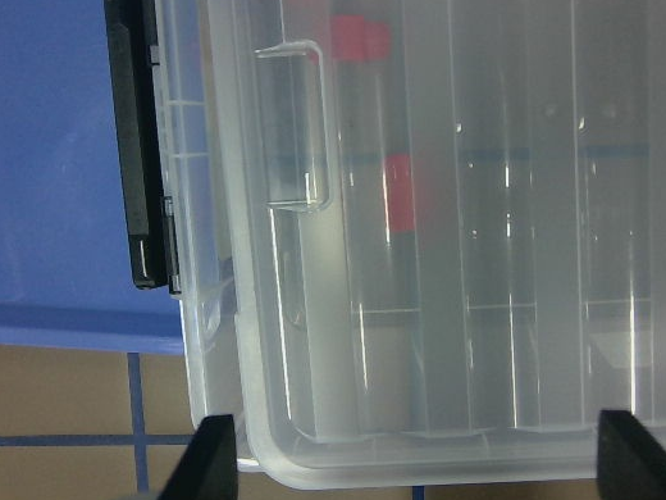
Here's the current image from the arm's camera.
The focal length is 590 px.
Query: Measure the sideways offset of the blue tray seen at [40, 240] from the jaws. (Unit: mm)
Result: 284 mm to the left
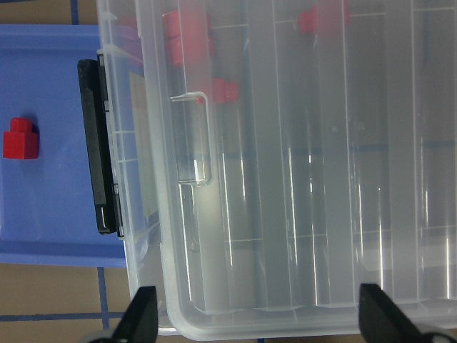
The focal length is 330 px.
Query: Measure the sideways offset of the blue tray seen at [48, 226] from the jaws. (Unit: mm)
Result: 289 mm to the left
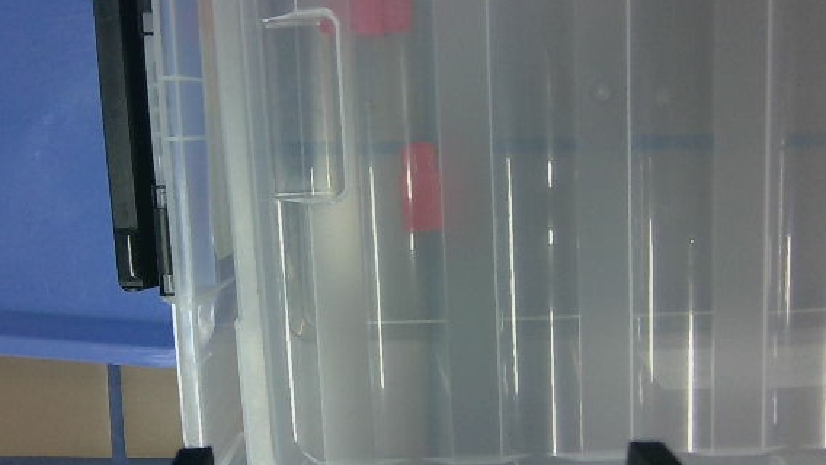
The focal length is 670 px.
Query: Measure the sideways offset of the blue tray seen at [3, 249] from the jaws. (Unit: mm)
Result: 278 mm to the left
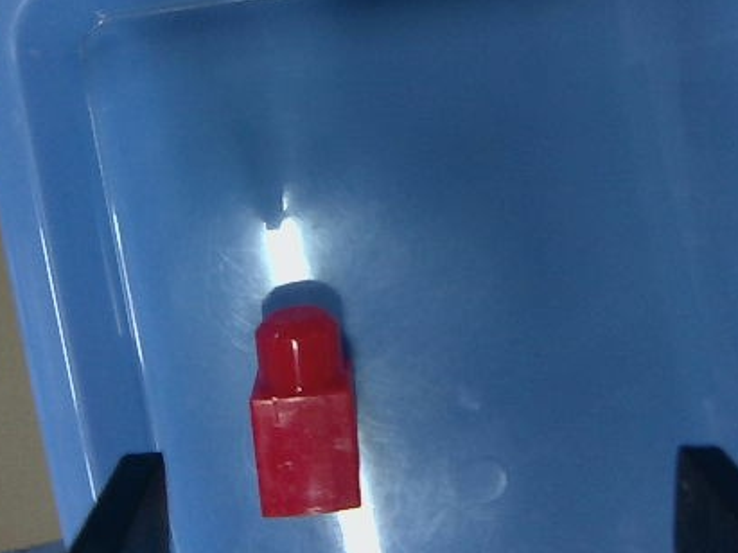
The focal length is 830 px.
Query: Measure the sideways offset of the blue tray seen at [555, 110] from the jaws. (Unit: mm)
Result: 53 mm to the right
